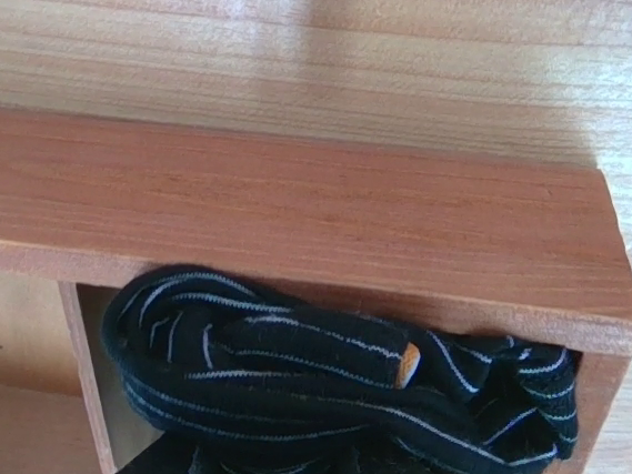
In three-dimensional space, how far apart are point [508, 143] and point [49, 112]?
9.7 cm
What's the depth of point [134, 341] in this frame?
11.1 cm
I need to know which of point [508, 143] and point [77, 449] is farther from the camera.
point [77, 449]
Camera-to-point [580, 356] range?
11.0 cm
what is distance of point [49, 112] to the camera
15.7 cm
